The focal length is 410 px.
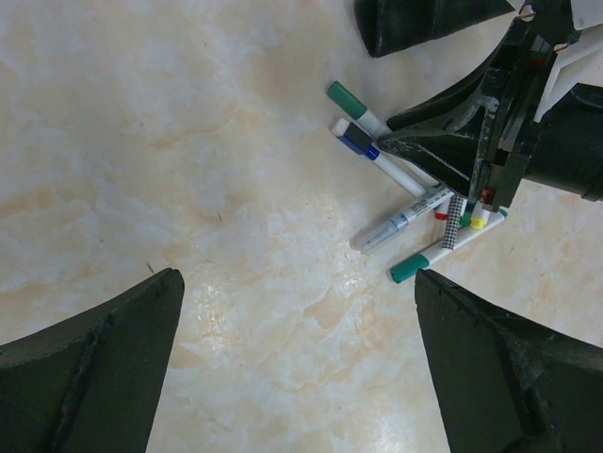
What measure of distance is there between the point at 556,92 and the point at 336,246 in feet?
0.567

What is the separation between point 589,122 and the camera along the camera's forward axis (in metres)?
0.204

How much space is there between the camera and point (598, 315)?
1.413 feet

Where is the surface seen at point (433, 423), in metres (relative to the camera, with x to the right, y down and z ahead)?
(0.118, 0.175, 0.362)

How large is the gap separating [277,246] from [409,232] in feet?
0.374

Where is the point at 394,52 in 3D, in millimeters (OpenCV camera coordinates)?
(70, -132, 308)

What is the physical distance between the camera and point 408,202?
0.332 meters

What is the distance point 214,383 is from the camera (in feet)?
0.938

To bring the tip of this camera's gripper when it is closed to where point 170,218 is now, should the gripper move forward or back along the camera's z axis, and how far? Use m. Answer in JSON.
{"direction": "forward", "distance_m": 0.117}

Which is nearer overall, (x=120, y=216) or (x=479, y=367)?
(x=479, y=367)

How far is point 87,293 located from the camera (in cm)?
25.1

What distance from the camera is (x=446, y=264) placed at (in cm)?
35.2

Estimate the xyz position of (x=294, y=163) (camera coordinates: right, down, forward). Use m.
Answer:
(-0.005, -0.045, 0.294)

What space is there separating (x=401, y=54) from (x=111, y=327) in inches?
11.92

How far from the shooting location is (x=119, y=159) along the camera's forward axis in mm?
252

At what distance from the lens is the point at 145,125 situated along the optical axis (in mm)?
256

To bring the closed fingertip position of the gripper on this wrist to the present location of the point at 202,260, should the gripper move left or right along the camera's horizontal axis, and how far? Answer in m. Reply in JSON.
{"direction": "left", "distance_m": 0.066}

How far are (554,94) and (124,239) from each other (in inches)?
9.81

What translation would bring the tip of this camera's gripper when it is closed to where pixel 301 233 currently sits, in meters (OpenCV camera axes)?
(0.001, -0.014, 0.151)

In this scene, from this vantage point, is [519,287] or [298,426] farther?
[519,287]

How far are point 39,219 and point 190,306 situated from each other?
0.349 feet

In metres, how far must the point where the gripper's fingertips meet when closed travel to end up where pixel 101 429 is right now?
0.079

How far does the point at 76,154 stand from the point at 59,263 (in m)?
0.067

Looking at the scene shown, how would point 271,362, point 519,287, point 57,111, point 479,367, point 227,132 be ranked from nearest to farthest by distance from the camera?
point 479,367 → point 57,111 → point 227,132 → point 271,362 → point 519,287

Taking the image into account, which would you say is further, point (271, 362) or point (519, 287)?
point (519, 287)

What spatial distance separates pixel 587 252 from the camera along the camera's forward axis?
0.416 meters

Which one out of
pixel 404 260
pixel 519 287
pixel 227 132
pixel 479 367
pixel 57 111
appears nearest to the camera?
pixel 479 367
